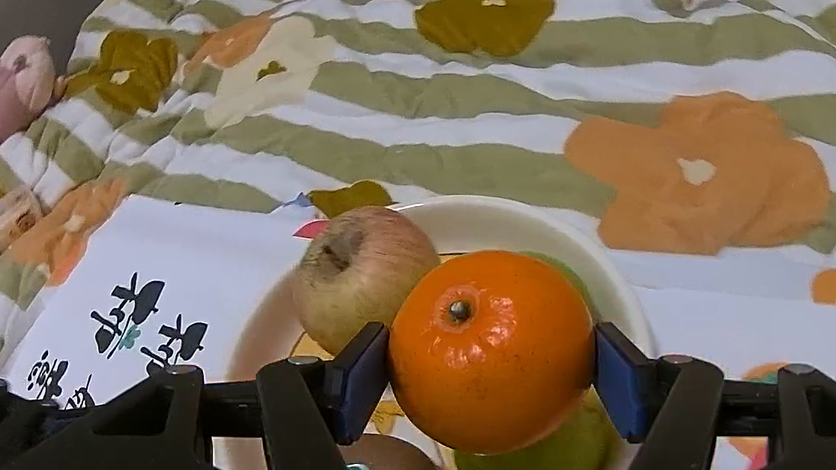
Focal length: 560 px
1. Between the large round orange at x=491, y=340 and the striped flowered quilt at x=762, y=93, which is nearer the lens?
the large round orange
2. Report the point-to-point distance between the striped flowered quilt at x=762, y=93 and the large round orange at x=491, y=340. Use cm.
about 59 cm
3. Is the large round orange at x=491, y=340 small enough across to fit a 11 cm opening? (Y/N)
Y
